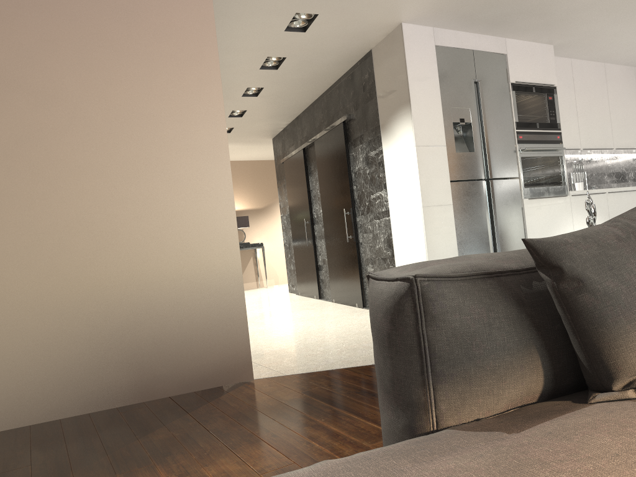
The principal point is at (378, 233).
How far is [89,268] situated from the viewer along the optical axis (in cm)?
290

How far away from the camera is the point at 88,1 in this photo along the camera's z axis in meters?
2.96

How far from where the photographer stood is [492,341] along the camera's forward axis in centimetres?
107

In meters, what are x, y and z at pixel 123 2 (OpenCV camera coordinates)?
(-1.41, -1.28, 3.03)

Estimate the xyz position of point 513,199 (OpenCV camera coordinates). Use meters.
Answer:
(1.27, -0.31, 5.12)

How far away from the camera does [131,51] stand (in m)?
3.04

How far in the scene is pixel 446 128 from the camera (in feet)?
15.6

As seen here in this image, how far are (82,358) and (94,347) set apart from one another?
8 cm

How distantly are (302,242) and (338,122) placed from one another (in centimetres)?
231

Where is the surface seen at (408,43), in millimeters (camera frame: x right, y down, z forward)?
(260, -1581, 4563)

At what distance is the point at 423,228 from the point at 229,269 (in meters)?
1.85

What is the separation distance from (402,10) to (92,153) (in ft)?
8.41

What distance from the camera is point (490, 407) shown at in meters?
1.08

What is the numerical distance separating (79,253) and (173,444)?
1237 millimetres

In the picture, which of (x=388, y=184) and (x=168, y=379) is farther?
(x=388, y=184)

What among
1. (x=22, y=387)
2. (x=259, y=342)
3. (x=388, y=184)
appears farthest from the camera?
(x=388, y=184)

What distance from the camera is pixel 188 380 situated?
3.07 meters

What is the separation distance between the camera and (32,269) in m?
2.80

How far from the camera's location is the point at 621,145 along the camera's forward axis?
6529 mm

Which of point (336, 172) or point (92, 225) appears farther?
point (336, 172)

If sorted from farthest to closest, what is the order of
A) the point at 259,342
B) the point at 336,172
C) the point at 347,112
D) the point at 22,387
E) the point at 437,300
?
the point at 336,172
the point at 347,112
the point at 259,342
the point at 22,387
the point at 437,300

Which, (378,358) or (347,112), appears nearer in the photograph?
(378,358)

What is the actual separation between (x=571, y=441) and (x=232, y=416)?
6.71 feet
